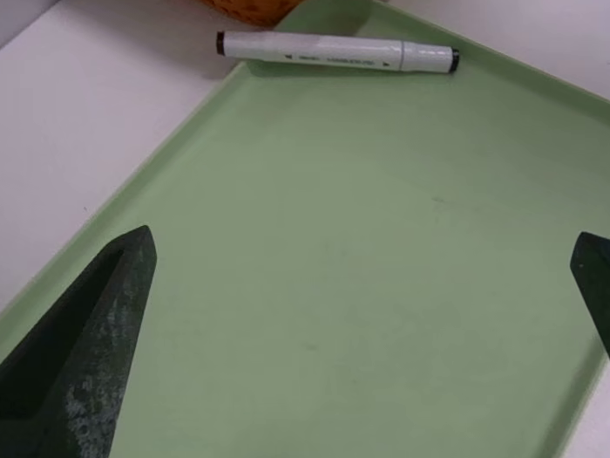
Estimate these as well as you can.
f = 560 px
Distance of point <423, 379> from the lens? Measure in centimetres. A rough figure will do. 27
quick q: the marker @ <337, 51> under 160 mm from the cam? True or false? false
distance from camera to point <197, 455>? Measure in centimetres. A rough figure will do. 26
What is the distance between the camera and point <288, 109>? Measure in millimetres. 360
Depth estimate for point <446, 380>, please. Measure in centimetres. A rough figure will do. 27
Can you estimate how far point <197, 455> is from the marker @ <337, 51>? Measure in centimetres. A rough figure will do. 25
